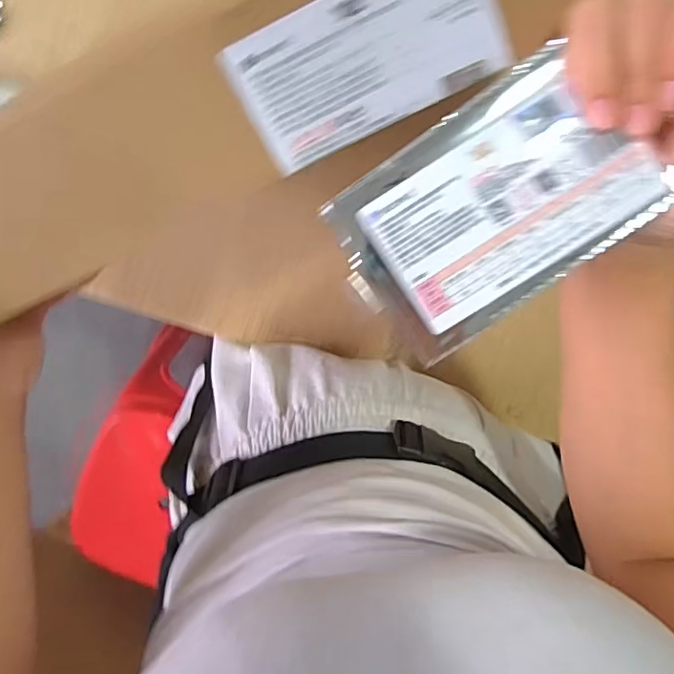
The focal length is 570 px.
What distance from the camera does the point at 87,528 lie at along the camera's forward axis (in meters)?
0.949

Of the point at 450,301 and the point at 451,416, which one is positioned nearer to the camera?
the point at 450,301

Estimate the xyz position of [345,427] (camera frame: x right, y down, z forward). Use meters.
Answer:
(0.006, 0.056, 0.409)

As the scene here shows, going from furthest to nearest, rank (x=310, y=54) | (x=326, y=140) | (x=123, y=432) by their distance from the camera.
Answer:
1. (x=123, y=432)
2. (x=326, y=140)
3. (x=310, y=54)

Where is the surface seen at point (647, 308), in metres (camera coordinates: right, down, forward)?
(0.139, -0.015, 0.257)

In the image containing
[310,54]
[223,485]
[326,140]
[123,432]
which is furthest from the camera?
[123,432]

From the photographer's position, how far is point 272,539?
1.071ft

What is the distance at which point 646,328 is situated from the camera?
0.262 meters

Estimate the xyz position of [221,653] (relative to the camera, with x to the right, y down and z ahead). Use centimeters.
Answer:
(-3.7, 9.8, 20.8)

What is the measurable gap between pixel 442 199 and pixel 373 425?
228mm

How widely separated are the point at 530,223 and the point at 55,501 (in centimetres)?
120.9

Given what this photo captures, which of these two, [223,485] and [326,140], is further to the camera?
[223,485]

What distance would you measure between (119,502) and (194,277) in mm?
567

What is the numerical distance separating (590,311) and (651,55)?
0.124m

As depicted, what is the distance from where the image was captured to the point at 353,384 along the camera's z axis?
435 mm

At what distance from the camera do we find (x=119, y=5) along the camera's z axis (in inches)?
18.44

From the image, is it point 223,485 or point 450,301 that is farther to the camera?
point 223,485

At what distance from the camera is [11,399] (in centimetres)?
27.7

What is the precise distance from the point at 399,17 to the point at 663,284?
0.160m

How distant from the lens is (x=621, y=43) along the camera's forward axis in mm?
182

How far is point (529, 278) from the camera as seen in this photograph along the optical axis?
0.700 ft

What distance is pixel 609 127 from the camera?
0.197m

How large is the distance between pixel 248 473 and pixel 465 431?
0.497 feet
